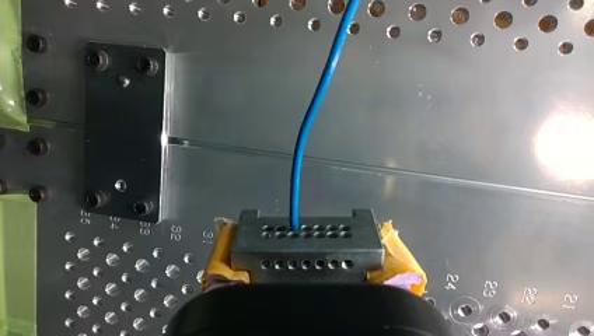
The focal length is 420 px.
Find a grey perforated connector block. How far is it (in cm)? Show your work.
Location: (328, 252)
Opposite edges: (233, 246), (381, 246)
Size in pixels = 381 - 233 = 148 px
Actual size ~ 4.0 cm
Depth = focal length * actual size / size in pixels = 420 * 4.0 / 148 = 11.4 cm
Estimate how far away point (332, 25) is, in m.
0.216
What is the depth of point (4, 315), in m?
0.288
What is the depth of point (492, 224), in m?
0.220
